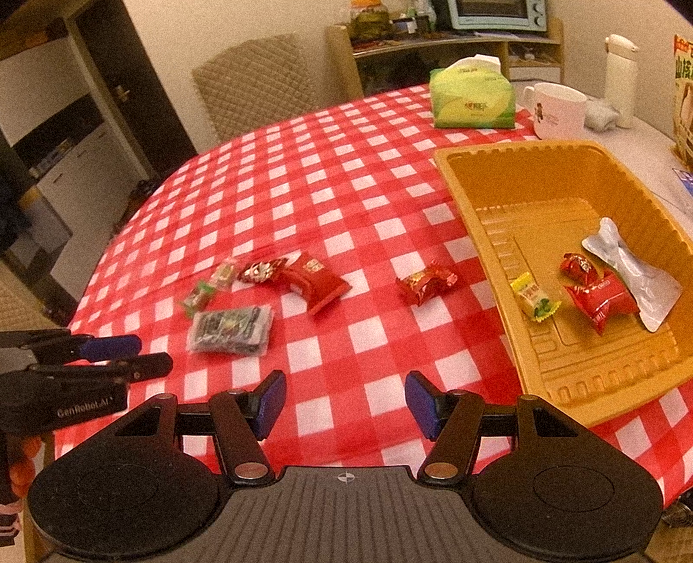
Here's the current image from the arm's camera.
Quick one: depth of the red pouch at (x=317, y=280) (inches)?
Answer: 11 inches
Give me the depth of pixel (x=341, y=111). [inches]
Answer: 23 inches
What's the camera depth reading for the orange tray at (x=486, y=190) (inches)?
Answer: 12 inches
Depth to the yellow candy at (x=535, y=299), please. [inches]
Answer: 9 inches
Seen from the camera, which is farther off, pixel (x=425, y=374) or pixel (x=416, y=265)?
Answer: Pixel (x=416, y=265)
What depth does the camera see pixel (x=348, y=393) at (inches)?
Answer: 9 inches
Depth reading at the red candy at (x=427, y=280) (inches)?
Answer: 10 inches
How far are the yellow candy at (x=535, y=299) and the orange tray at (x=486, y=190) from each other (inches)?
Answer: 5 inches
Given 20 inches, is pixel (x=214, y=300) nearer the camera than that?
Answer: Yes
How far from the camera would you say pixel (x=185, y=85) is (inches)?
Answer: 41 inches
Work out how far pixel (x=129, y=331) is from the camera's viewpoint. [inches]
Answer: 13 inches
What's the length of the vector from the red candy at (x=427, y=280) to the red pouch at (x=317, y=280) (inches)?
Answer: 4 inches
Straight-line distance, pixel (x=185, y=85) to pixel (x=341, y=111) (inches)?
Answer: 39 inches
